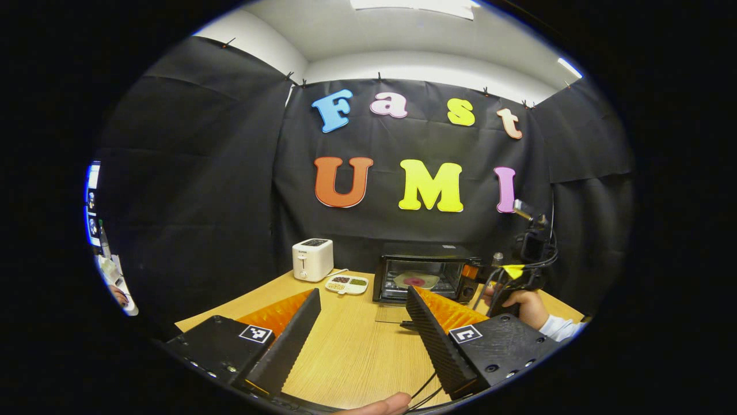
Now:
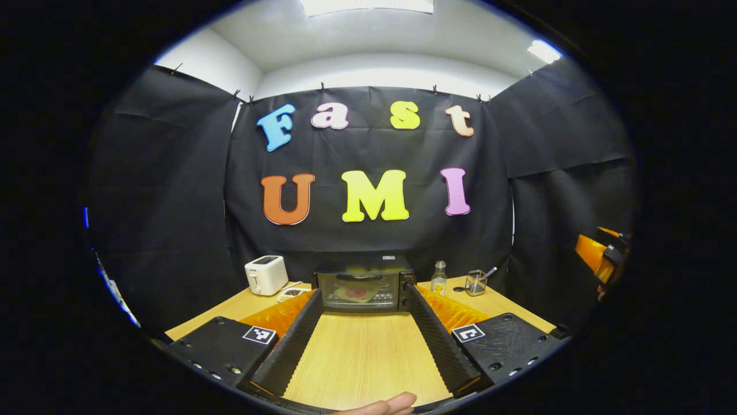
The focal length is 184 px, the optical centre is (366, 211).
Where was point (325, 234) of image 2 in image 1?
[377, 220]
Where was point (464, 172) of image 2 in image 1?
[514, 172]
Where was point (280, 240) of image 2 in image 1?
[329, 223]
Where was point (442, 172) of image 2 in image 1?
[495, 169]
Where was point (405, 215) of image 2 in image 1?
[460, 208]
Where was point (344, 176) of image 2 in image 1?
[403, 164]
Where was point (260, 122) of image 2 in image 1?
[315, 104]
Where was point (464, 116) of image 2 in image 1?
[513, 119]
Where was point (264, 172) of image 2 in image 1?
[318, 152]
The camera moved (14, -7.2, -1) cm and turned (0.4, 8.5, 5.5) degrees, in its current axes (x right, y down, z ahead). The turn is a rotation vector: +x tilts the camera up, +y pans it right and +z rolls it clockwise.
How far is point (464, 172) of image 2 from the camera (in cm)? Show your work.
In image 1: (514, 172)
Lens distortion: too large to triangulate
Depth by eye: about 88.9 cm
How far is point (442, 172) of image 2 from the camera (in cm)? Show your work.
In image 1: (495, 169)
Lens distortion: too large to triangulate
Depth by eye: about 90.1 cm
